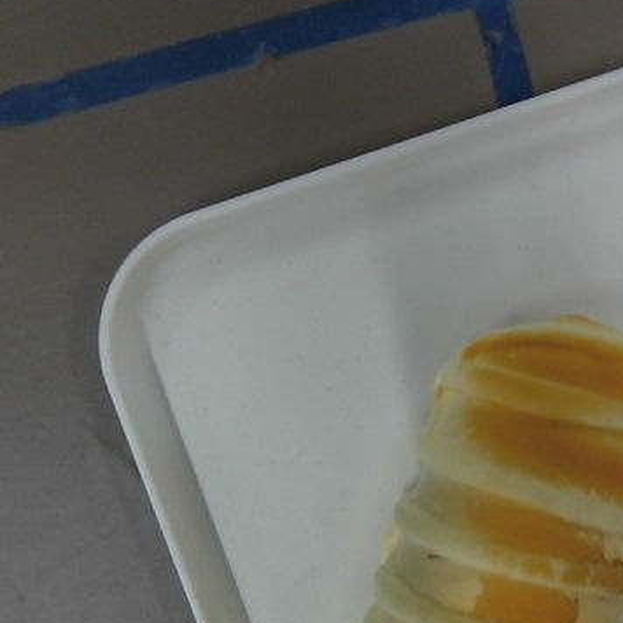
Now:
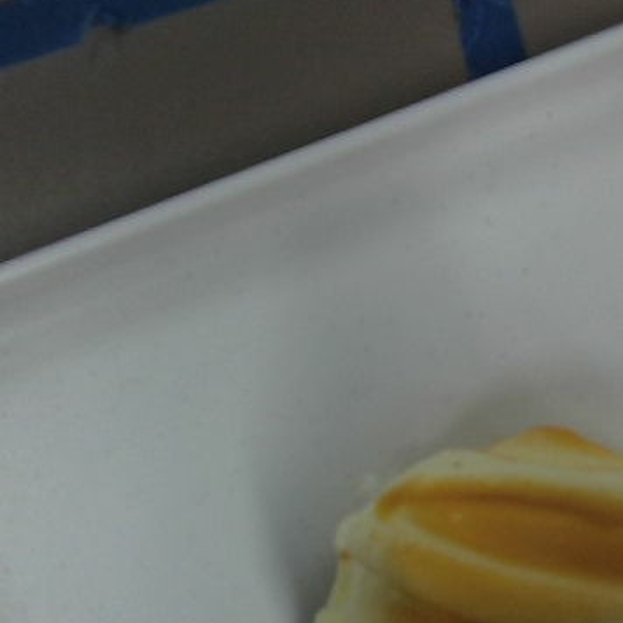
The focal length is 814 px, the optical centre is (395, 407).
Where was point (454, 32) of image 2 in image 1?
[486, 65]
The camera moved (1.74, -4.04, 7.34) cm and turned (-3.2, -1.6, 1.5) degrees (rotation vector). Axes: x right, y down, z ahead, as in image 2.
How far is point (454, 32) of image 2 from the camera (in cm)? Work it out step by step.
In image 1: (486, 65)
Lens distortion: small
Corrected for the turn = (486, 65) rotated by (3.2, 1.6, -1.5) degrees = (502, 6)
Disparity in x = 502 - 454 = 48 px
Pixels from centre = 502 - 395 = 107 px
Depth = (focal length × move right - pixels from centre × move ahead) / disparity = (814 × 1.74 - 107 × 7.34) / 48 = (1416.36 - 785.38) / 48 = 630.98 / 48 = 13.1 cm
